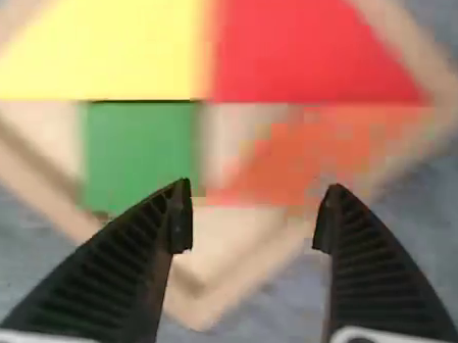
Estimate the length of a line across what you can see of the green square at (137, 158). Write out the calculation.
True span ≈ 3.3 cm
Edge pixels: (86, 158), (194, 158)
Span in pixels = 194 - 86 = 108 px
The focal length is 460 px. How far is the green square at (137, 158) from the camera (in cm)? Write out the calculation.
Distance = focal length × true span / span in pixels = 460 × 3.3 / 108 = 14.1 cm
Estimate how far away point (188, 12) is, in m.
0.131
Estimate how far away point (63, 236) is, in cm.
16.3
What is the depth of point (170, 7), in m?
0.130
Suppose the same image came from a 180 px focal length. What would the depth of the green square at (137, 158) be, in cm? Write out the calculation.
Distance = focal length × true span / span in pixels = 180 × 3.3 / 108 = 5.5 cm
